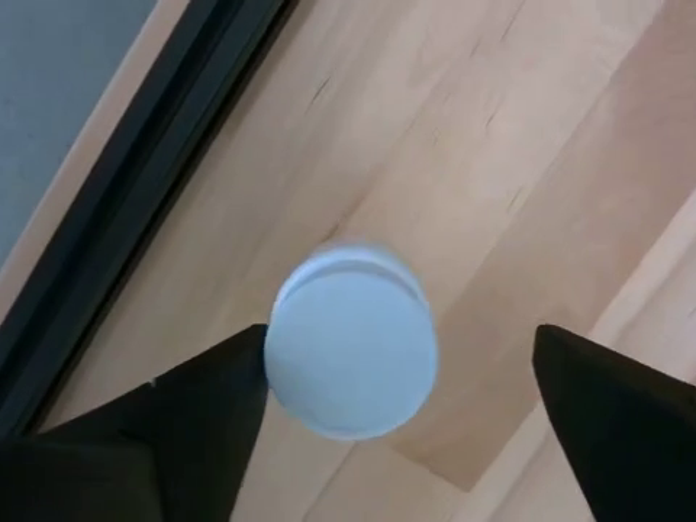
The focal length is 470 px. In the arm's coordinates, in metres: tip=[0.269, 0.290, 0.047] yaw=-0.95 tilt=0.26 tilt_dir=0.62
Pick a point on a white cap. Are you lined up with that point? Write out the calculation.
White cap: at (351, 338)
Going straight down, the gripper lands at: (407, 346)
Gap right in the image ≈ -0.013 m
Gap up in the image ≈ 0.007 m
Image right, in the arm's axes = (cos(yaw), sin(yaw)) = (cos(-0.95), sin(-0.95)) = (0.582, -0.813)
Image up, in the arm's axes = (-sin(yaw), cos(yaw)) = (0.813, 0.582)
Move = gap right · image right + gap up · image up = -0.013 · (0.582, -0.813) + 0.007 · (0.813, 0.582) = (-0.002, 0.015) m
New position = tip + move = (0.269, 0.290) + (-0.002, 0.015) = (0.267, 0.305) m
Length of the move = √((-0.002)² + 0.015²) = 0.015 m
Lined up (within 0.02 m)? 0.015 < 0.02, so yes
